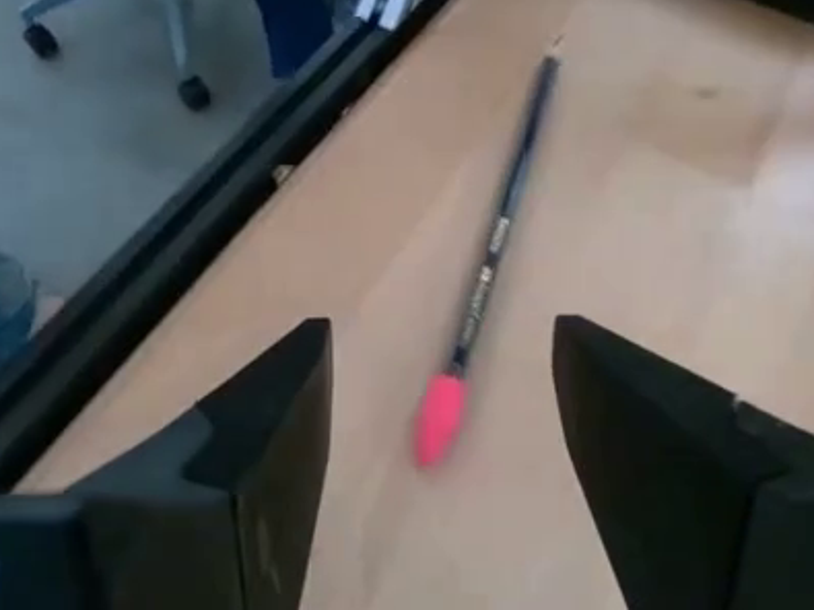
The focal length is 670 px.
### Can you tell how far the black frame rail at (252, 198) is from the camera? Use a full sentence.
Relative to the camera, the black frame rail at (252, 198) sits at a depth of 24cm.

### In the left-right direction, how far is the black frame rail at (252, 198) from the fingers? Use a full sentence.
The off-center distance of the black frame rail at (252, 198) from the gripper centerline is 6cm left.

